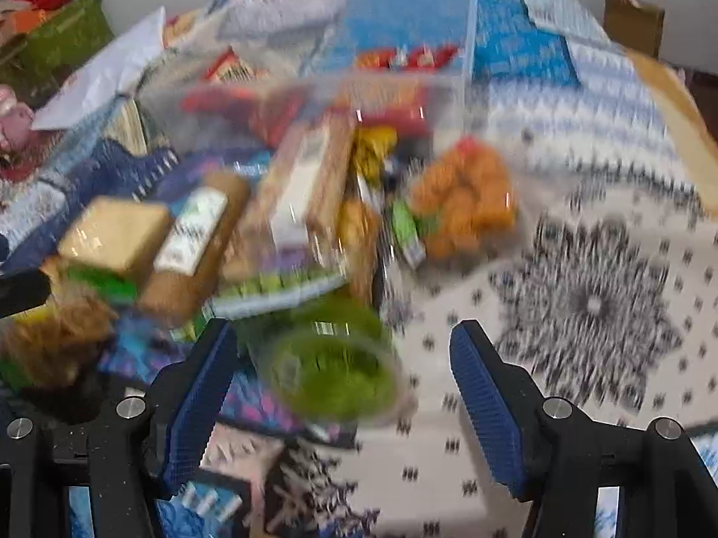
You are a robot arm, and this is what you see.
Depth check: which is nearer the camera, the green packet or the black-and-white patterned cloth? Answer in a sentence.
It's the green packet.

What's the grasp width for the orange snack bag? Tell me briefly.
2 in or so.

